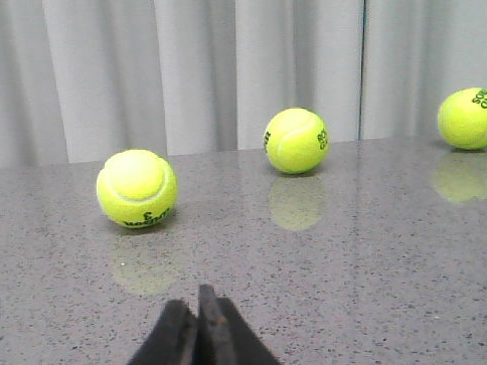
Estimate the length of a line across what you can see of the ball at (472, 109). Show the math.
True span ~ 6.5 cm
Edges: (472, 87), (472, 149)
Apparent span = 149 - 87 = 62 px
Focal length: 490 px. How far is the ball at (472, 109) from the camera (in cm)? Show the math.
Distance from the camera = focal length * true span / apparent span = 490 * 6.5 / 62 = 51.4 cm
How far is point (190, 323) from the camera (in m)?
0.111
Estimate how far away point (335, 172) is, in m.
0.524
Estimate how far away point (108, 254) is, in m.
0.384
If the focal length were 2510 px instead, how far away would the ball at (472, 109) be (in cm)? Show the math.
Distance from the camera = focal length * true span / apparent span = 2510 * 6.5 / 62 = 263.1 cm
